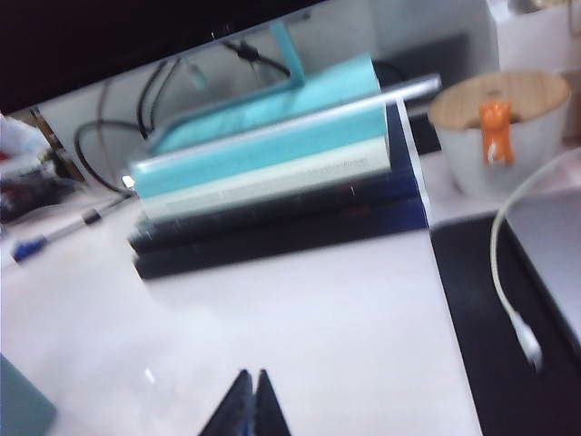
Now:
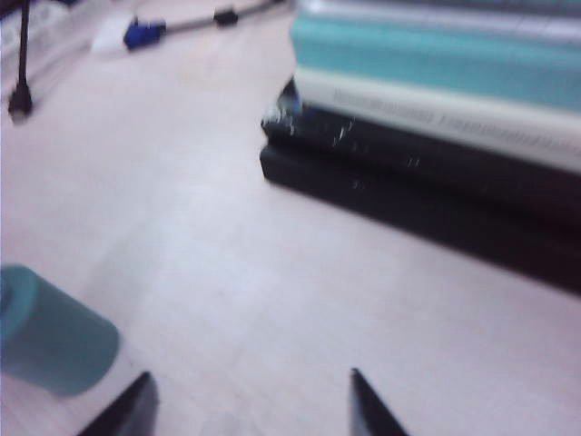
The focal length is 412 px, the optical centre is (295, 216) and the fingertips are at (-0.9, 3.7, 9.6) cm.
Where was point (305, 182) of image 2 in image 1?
[168, 266]
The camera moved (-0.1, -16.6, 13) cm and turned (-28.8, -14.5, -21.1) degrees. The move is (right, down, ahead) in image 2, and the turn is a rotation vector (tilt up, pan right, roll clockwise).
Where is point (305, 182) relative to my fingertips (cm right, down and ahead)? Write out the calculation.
Same point in image 1: (168, 266)
Lens distortion: small
With the camera's turn undone = (168, 266) rotated by (28.8, 14.5, 21.1) degrees = (300, 23)
Disparity in y = 23 - 182 = -159 px
Pixels from centre = 23 - 216 = -193 px
Depth = (focal length * move down - pixels from centre * move ahead) / disparity = (412 * (-16.6) - (-193) * 13) / (-159) = (-6839.2 - (-2509)) / (-159) = -4330.2 / (-159) = 27.2 cm
Right of the camera = (x - centre x) * depth / focal length = (305 - 295) * 27.2 / 412 = 0.7 cm
Down from the camera = (y - centre y) * depth / focal length = (182 - 216) * 27.2 / 412 = -2.2 cm
From the fingertips = (right, down, depth) - fingertips = (0.7, -2.2, 27.2) - (-0.9, 3.7, 9.6) = (1.6, -5.9, 17.6) cm
Is that point where the fingertips would close? no
